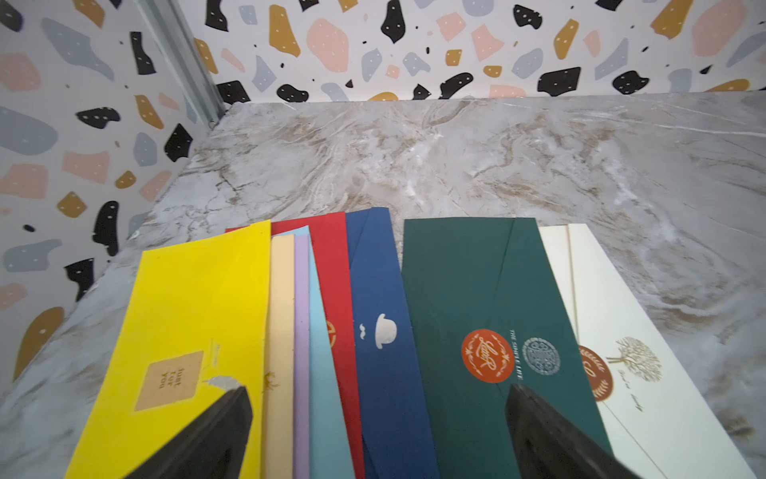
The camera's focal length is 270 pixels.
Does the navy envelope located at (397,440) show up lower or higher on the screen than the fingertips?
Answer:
lower
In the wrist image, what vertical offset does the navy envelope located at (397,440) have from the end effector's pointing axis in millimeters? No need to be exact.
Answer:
61 millimetres down
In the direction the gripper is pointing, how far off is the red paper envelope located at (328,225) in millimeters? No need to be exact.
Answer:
158 millimetres
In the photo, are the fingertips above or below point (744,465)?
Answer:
above
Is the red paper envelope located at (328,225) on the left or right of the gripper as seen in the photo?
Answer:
left
